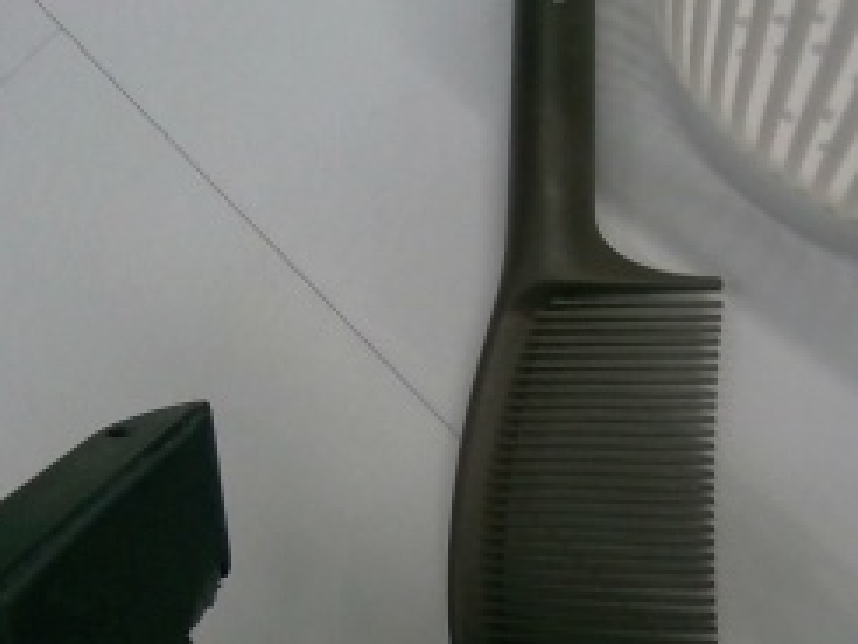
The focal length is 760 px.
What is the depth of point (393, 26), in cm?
19.0
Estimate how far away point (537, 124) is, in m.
0.165
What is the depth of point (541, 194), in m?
0.161
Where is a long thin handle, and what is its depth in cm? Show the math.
Location: (555, 134)
Edge pixels: (513, 122), (593, 122)
Apparent span = 593 - 513 = 80 px
Real span: about 1.8 cm
Distance = focal length * real span / apparent span = 760 * 1.8 / 80 = 17.1 cm
